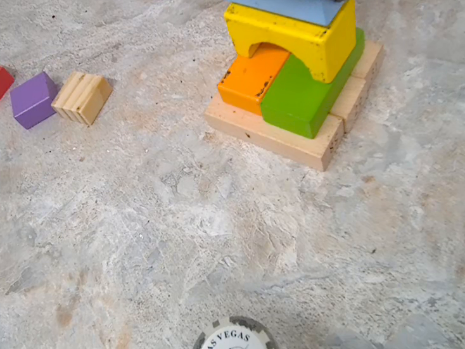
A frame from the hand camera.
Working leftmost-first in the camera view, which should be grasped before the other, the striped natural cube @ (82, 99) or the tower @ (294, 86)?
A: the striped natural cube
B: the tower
A
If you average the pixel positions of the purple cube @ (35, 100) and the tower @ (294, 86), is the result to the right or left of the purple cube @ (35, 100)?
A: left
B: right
B
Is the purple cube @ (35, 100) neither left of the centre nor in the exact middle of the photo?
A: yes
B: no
B
